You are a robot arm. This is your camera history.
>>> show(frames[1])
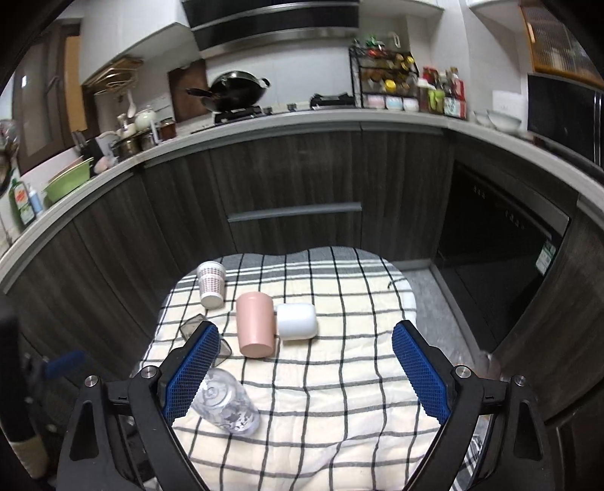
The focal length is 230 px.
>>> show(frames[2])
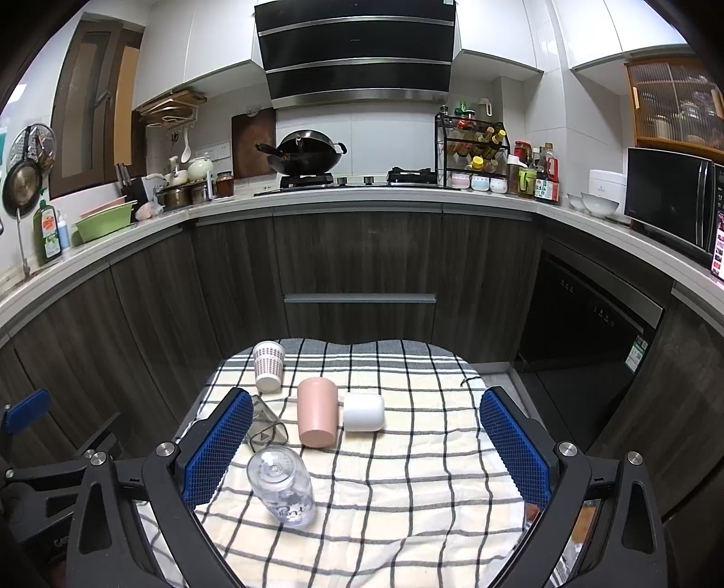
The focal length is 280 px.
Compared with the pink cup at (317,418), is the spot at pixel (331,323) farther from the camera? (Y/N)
Y

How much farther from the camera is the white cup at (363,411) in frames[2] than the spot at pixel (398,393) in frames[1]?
11.7 centimeters

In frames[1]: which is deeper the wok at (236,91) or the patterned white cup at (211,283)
The wok

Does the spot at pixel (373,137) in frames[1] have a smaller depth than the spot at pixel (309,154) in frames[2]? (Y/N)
Y

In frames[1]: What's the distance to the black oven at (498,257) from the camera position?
About 56.3 centimeters

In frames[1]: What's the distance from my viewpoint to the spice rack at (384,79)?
About 93.9 centimeters

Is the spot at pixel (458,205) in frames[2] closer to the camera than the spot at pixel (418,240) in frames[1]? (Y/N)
Y

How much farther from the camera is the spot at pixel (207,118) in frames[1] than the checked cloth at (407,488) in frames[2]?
81.7 centimeters

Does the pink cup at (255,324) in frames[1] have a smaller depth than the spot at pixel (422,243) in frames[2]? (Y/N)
Y

